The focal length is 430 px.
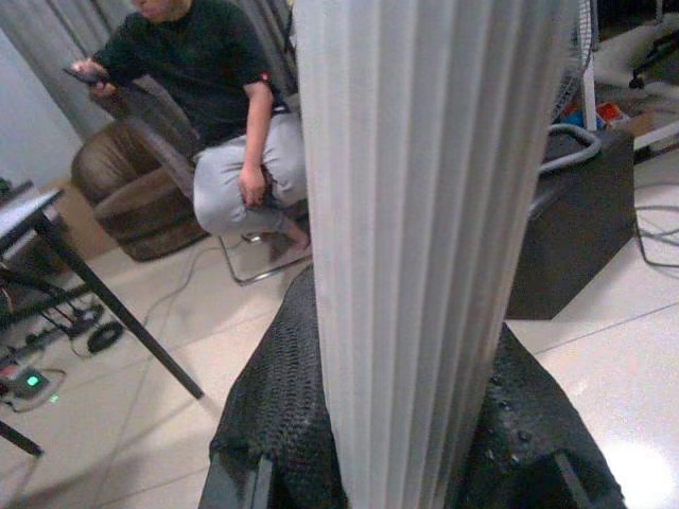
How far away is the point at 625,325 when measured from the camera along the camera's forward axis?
2.939ft

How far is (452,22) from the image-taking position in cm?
3.6

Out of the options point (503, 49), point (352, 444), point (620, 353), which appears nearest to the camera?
point (503, 49)

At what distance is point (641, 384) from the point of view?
2.626 feet

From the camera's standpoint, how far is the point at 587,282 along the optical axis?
1.003 metres

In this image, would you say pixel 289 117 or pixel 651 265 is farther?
pixel 289 117

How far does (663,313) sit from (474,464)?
41.49 inches

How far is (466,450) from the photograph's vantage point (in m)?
0.059

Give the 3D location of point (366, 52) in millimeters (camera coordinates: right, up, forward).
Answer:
(2, 20, 42)

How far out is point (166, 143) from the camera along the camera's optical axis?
1.387 m

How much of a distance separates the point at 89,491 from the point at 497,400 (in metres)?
1.342

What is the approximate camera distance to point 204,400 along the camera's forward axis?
1186 millimetres

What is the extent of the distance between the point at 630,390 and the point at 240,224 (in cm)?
108.8

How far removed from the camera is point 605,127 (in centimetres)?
125.7

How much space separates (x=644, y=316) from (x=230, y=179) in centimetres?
114.6

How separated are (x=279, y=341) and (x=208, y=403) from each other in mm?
1226

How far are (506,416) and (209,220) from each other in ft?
4.312

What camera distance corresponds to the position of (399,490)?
0.060m

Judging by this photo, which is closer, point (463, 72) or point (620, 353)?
point (463, 72)

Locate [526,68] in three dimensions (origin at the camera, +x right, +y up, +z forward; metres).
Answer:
(0.017, 0.018, 0.040)

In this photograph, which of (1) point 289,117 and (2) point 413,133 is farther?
(1) point 289,117

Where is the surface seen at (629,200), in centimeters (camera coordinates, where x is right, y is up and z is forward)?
(68.4, 12.8, 100.9)

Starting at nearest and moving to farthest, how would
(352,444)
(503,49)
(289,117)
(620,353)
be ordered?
(503,49) → (352,444) → (620,353) → (289,117)
